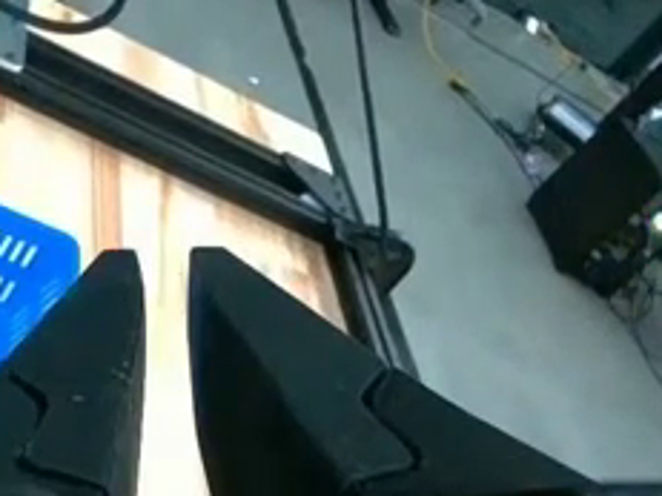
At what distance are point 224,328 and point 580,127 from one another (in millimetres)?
4503

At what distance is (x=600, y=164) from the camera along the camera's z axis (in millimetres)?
3648

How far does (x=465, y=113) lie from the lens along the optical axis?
4.260 metres

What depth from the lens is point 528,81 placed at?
196.15 inches

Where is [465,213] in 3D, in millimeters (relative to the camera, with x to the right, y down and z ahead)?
(437, -127, 3403)

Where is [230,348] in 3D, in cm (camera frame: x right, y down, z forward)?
(-0.9, 0.9, 8.5)

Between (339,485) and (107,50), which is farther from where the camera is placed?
(107,50)

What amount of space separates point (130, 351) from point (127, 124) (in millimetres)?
610

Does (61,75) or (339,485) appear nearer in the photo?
(339,485)

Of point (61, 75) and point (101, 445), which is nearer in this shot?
point (101, 445)

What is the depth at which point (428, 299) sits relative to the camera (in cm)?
276.3

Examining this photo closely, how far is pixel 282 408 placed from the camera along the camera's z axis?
72mm

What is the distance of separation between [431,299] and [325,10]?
1684 mm

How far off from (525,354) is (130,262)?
9.383ft

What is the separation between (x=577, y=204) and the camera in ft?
11.959

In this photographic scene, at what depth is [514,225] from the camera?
141.69 inches

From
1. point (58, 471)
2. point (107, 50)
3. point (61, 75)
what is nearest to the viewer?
point (58, 471)

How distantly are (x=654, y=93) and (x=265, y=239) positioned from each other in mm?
3450

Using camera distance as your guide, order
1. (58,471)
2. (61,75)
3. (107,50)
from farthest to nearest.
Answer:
(107,50) → (61,75) → (58,471)

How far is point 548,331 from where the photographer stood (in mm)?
3112

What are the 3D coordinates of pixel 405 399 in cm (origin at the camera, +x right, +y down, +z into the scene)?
(0.5, 1.1, 7.3)

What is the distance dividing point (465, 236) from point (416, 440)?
3212 mm

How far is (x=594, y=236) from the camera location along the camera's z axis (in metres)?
3.548
